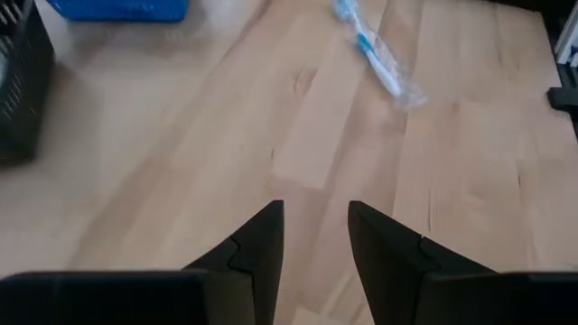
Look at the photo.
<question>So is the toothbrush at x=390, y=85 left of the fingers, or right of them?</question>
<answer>Right</answer>
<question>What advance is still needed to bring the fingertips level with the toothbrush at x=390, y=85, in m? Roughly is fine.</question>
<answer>0.19 m</answer>
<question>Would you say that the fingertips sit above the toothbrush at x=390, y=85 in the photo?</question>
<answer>No</answer>
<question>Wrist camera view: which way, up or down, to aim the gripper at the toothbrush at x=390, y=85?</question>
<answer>Up</answer>
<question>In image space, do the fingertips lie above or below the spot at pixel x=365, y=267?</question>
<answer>Above</answer>
